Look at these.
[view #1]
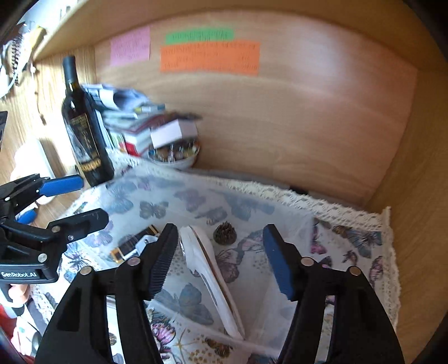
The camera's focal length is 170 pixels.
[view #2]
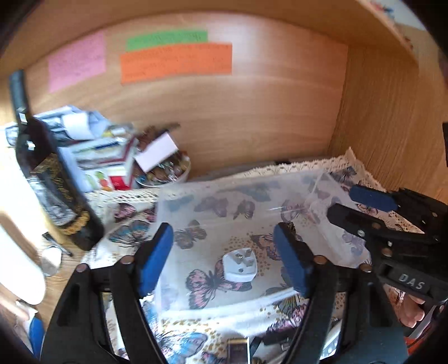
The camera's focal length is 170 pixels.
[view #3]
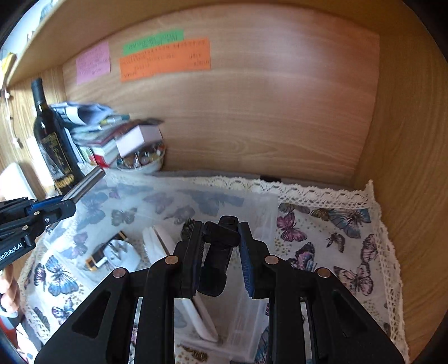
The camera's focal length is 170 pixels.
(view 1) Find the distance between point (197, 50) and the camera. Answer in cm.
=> 25.0 centimetres
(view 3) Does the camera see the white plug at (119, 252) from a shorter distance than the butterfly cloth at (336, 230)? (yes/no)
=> Yes
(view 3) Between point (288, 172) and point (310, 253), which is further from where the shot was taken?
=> Point (288, 172)
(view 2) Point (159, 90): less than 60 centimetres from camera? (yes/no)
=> Yes
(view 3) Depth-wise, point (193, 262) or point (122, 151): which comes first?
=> Point (193, 262)
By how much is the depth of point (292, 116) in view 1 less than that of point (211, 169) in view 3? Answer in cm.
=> 10.5 centimetres
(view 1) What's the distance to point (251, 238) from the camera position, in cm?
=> 24.0 centimetres
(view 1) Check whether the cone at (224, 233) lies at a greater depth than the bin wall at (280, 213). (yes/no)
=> No
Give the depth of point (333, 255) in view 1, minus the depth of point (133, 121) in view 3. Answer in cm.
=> -9.1 centimetres
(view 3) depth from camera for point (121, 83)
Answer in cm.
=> 29.0 centimetres
